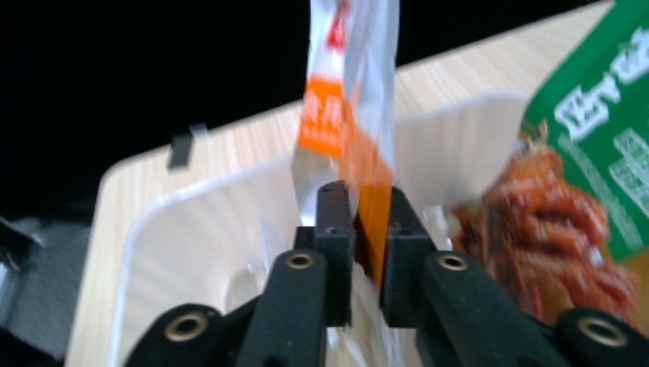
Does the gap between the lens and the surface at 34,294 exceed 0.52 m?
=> yes
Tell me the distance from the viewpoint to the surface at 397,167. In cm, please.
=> Roughly 21.1 cm.
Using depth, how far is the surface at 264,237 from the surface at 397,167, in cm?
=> About 10.0 cm apart.
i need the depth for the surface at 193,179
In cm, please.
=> I'd estimate 31.8 cm.
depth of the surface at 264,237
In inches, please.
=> It's about 8.9 in away.
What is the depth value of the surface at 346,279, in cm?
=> The depth is 7.9 cm.
